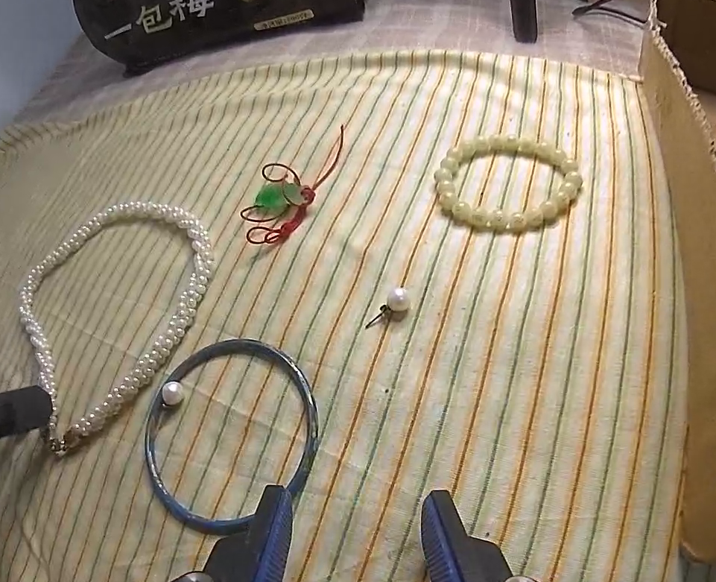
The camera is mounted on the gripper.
**Please identify which of the spot at 201,420 and the spot at 351,7 is nearest the camera.**
the spot at 201,420

**What's the distance from my viewpoint to the spot at 507,542, in mm?**
115 mm

**Estimate the real-world distance between the spot at 507,542 and the spot at 290,374. Measure in mm.**
93 mm

**Estimate the true distance between the spot at 201,420 and the spot at 23,112. Measure in mm.**
521 mm

**Compare the depth of the spot at 571,138 and the spot at 23,112; which is closer to the camera?**
the spot at 571,138

**How far into the scene is the spot at 100,28, counting from the camera, in mm?**
317 mm

**please estimate depth for the spot at 290,374
Measure in mm.**
161 mm

